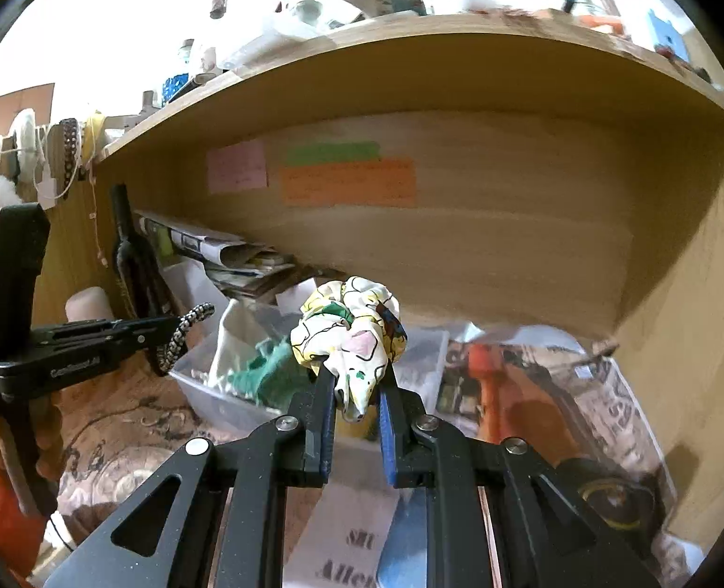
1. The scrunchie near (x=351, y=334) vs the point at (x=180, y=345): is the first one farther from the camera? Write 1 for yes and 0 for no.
0
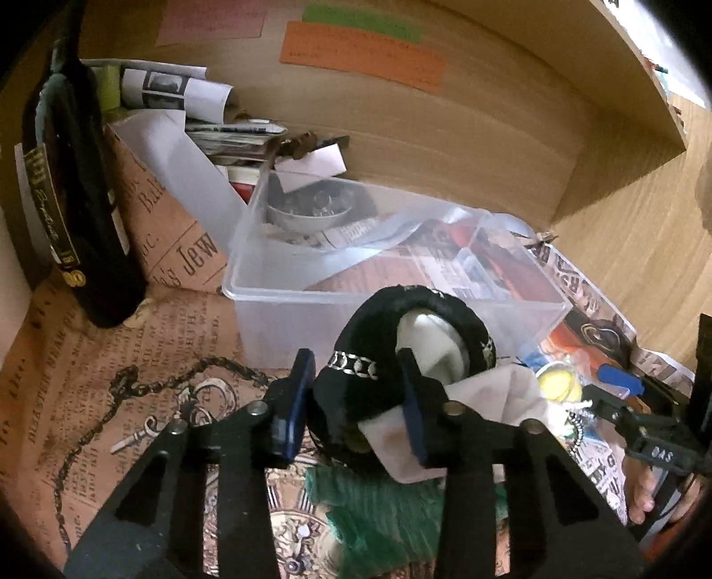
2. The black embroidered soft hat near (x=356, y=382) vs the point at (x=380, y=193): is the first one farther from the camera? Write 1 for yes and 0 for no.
0
